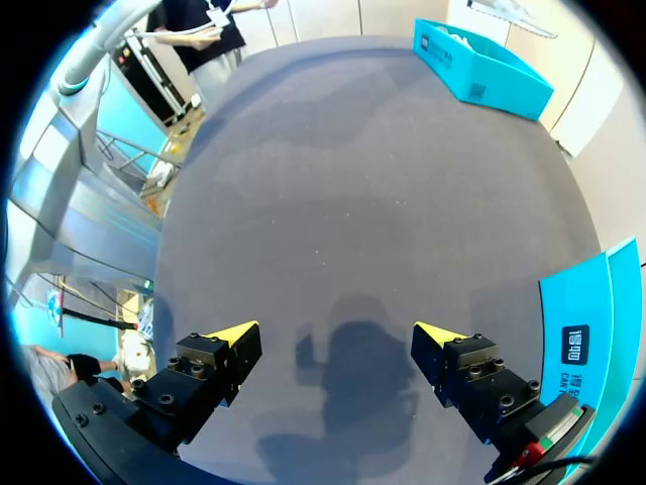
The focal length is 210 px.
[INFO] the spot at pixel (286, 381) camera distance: 21.8 cm
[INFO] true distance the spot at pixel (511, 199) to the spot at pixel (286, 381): 42.9 cm
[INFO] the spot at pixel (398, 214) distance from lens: 26.9 cm
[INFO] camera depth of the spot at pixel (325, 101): 36.5 cm
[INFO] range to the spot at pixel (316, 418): 19.9 cm
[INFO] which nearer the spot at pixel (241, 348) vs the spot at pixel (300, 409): The spot at pixel (241, 348)
